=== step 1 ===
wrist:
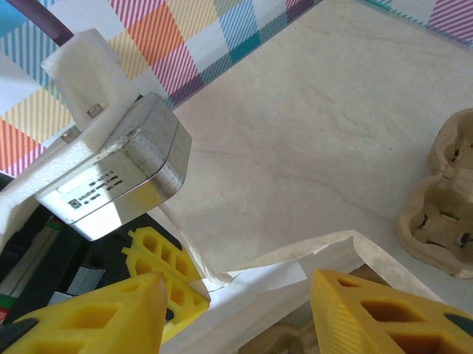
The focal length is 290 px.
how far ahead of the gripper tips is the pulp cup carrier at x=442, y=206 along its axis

25.0 cm.

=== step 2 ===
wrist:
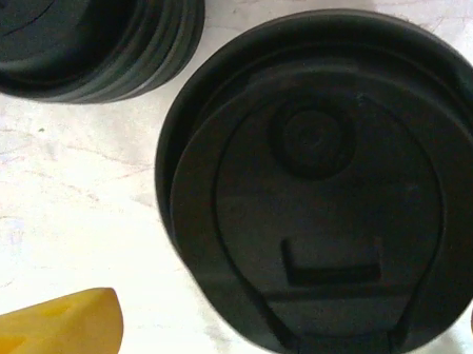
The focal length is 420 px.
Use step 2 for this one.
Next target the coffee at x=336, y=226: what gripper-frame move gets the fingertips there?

0.8 cm right, 2.3 cm up, 0.0 cm back.

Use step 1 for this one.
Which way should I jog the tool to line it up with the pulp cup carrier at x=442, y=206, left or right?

Right.

